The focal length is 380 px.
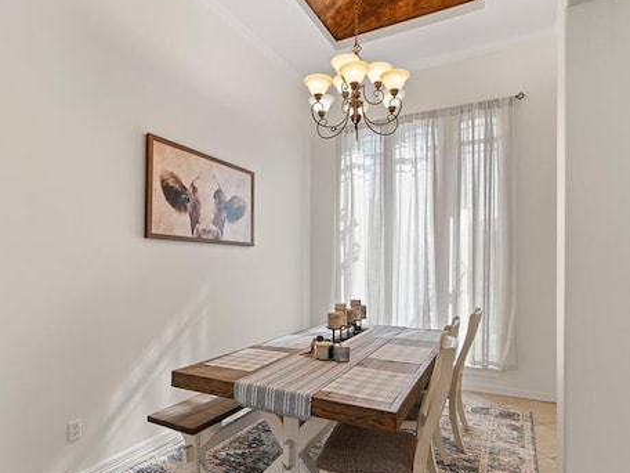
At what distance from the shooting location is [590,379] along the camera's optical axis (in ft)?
5.23

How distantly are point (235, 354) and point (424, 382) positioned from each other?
1052 millimetres

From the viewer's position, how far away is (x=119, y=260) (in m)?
2.35

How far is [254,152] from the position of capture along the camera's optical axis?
3691mm

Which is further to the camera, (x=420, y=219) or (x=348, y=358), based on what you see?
(x=420, y=219)

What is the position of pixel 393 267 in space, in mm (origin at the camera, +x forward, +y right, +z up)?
(4060, 817, -337)

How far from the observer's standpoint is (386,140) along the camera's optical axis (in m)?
4.17

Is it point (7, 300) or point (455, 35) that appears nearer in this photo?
point (7, 300)

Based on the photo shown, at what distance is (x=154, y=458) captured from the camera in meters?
2.36

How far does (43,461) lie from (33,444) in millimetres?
110

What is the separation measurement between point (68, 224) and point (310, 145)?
3041 millimetres

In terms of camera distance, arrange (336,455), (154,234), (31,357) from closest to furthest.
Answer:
(336,455) → (31,357) → (154,234)

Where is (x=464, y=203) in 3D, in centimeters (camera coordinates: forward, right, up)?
(376, 144, 30)

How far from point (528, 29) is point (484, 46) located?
0.38 metres

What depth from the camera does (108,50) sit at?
2.35 m

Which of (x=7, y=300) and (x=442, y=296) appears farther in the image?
(x=442, y=296)

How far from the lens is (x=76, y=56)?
2.17 meters

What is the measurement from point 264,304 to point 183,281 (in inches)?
43.4

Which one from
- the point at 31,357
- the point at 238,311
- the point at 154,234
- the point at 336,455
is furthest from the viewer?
the point at 238,311

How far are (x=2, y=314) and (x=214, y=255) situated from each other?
1509mm

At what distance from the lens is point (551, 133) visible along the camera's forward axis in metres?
3.55

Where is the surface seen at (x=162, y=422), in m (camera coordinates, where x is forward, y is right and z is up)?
(1.93, -0.79, -0.96)

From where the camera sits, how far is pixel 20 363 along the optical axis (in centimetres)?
184
